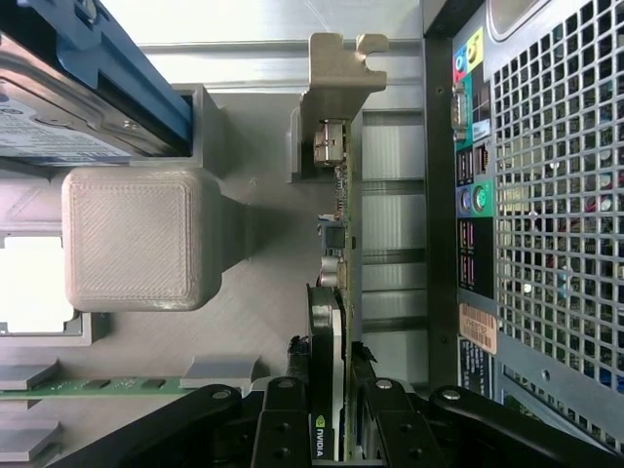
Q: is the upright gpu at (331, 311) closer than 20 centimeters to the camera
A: Yes.
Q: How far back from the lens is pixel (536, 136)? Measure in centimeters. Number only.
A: 13.8
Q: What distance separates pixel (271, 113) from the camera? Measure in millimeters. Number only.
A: 213
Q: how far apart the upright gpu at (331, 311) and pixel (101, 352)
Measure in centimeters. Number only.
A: 14.7
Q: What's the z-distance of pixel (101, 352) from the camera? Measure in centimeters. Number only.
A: 21.4
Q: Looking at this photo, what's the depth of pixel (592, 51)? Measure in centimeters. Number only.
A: 11.1
